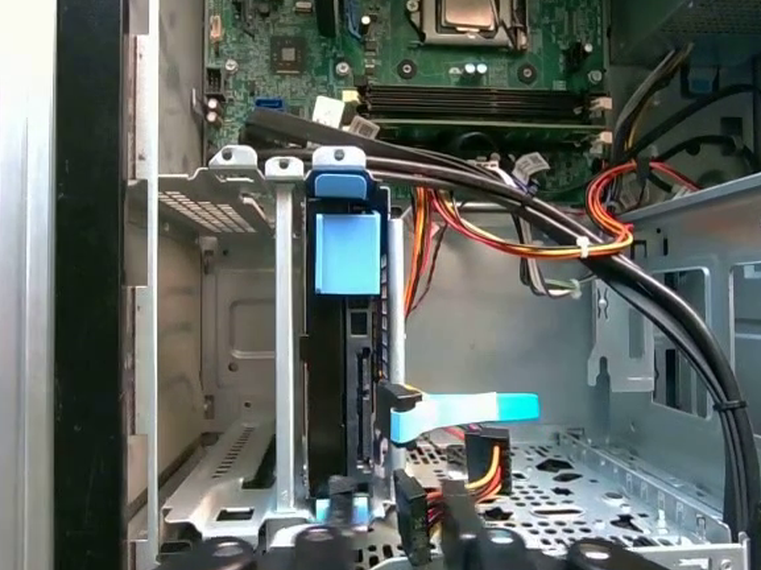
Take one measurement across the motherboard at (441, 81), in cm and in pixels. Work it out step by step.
True size ≈ 24.1 cm
Endpoints: (206, 81), (604, 81)
Size in the image = 604 − 206 = 398 px
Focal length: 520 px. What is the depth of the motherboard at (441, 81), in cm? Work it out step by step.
Distance = focal length × true size / size in the image = 520 × 24.1 / 398 = 31.5 cm
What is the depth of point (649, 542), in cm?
18.8
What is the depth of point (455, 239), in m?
0.333
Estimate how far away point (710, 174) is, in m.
0.336
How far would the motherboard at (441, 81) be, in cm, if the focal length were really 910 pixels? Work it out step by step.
Distance = focal length × true size / size in the image = 910 × 24.1 / 398 = 55.1 cm
